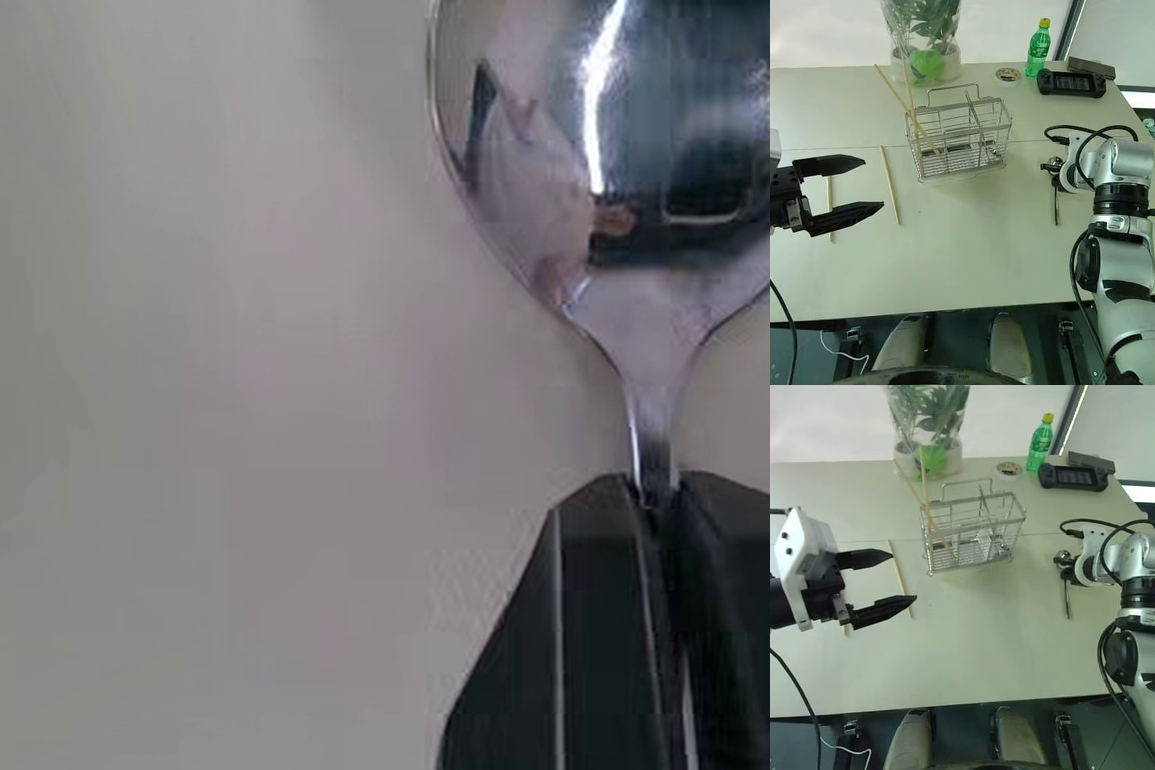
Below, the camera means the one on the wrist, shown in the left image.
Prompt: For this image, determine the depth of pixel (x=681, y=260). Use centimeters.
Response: Approximately 9.6 cm.

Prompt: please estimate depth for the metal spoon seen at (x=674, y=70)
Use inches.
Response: Approximately 3.7 in.

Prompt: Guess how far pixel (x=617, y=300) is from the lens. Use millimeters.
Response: Approximately 98 mm.

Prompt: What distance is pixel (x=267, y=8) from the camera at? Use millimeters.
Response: Approximately 119 mm.

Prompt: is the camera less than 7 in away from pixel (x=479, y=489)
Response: Yes.

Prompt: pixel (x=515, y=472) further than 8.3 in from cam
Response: No.

